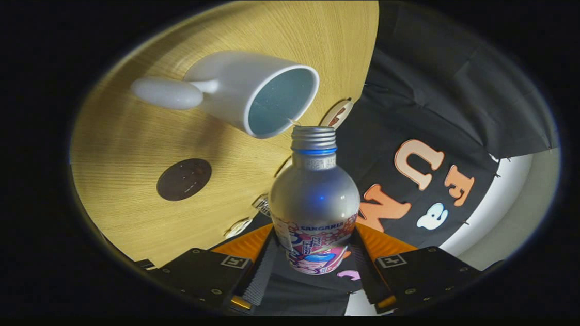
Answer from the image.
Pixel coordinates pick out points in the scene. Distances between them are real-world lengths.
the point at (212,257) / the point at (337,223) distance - 8 cm
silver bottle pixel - (313,199)
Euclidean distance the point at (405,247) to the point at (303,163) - 10 cm
